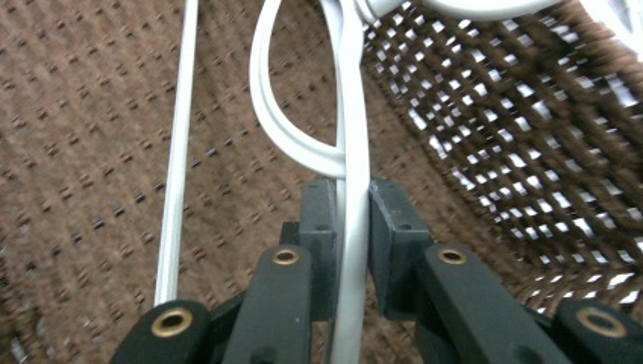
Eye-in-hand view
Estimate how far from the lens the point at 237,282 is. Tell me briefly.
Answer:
The estimated depth of the point at 237,282 from the camera is 0.184 m.
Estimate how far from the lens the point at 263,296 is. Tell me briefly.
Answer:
The estimated depth of the point at 263,296 from the camera is 0.058 m.
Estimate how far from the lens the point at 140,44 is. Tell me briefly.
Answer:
The estimated depth of the point at 140,44 from the camera is 0.211 m.
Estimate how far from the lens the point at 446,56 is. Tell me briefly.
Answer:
The estimated depth of the point at 446,56 from the camera is 0.172 m.
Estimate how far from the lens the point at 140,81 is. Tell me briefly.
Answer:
The estimated depth of the point at 140,81 from the camera is 0.204 m.
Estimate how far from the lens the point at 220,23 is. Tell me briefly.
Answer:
The estimated depth of the point at 220,23 from the camera is 0.224 m.
